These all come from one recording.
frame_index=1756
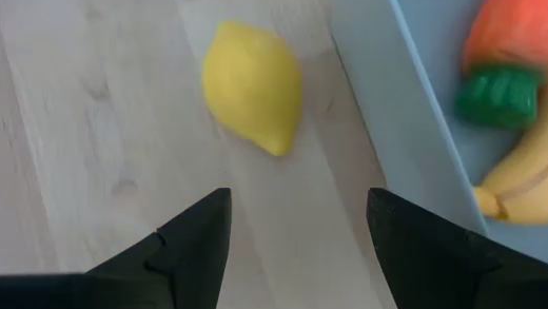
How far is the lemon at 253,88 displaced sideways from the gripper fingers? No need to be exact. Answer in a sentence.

Centering the tool tip on the lemon at 253,88 calls for a sideways translation of 0.02 metres to the left.

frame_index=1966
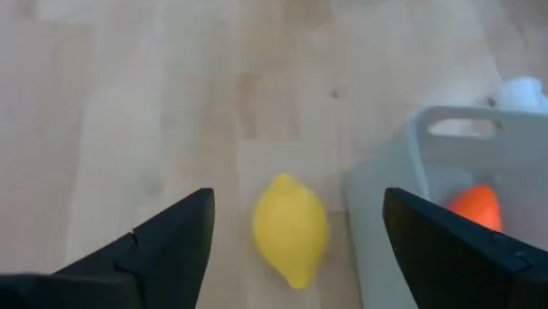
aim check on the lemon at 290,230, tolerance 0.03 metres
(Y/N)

N.

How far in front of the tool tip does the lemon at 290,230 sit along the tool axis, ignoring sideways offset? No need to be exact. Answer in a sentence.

The approach depth from the fingertips to the lemon at 290,230 is about 0.06 metres.

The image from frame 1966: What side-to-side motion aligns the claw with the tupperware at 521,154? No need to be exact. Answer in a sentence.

Measured left/right from the fingertips, the tupperware at 521,154 sits 0.17 metres to the right.

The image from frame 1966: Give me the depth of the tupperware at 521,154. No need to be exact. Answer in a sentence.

Seen from the camera, the tupperware at 521,154 lies at a depth of 0.24 metres.

